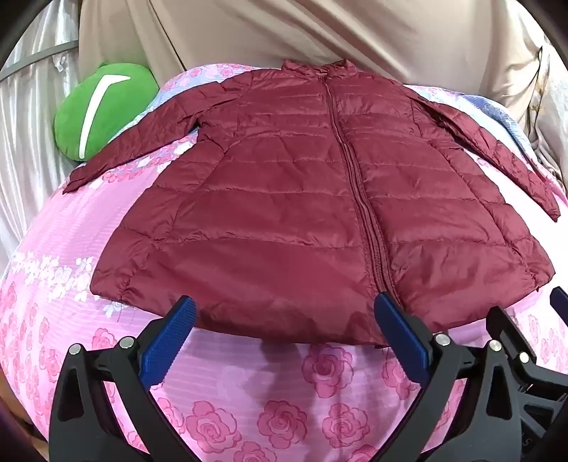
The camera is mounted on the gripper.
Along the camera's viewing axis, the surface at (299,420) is 111 millimetres out.
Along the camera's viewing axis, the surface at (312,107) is 417 millimetres out.
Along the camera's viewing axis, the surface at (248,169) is 273 millimetres out.
